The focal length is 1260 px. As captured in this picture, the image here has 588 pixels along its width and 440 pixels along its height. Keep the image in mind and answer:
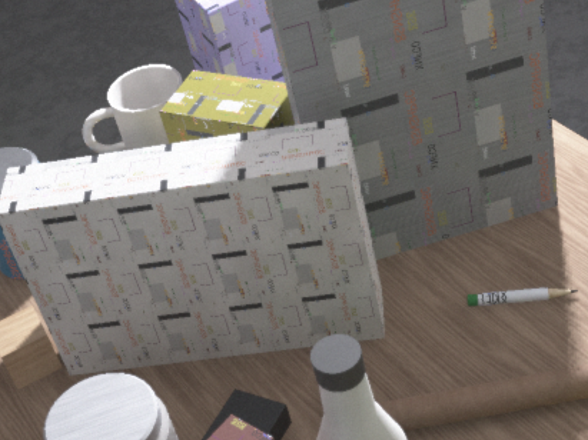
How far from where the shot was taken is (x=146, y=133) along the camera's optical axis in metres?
1.24

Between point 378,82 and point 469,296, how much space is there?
0.648 feet

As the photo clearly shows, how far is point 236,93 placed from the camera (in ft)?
3.52

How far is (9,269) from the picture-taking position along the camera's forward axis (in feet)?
3.86

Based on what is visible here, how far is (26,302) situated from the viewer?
1166 mm

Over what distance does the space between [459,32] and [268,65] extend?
0.28m

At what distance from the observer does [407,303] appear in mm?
1075

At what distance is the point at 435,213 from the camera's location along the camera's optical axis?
1100 millimetres

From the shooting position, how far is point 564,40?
2795mm

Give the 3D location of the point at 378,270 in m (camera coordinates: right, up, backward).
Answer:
(0.074, -0.044, -1.110)

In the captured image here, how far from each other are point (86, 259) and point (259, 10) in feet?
1.05

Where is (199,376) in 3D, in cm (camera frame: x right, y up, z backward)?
(-7.9, -13.1, -105.8)

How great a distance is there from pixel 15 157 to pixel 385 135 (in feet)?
1.15

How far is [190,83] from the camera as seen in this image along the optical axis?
3.600 feet
